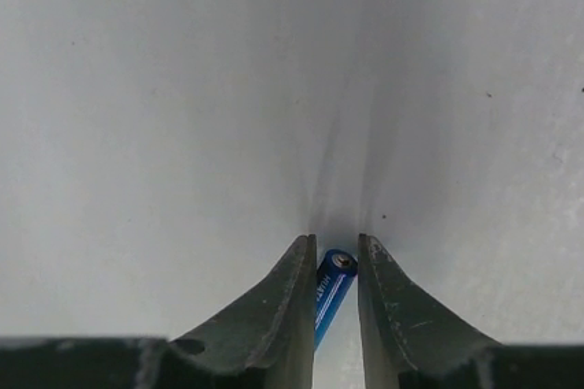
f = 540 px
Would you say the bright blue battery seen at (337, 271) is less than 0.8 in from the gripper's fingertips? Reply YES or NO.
YES
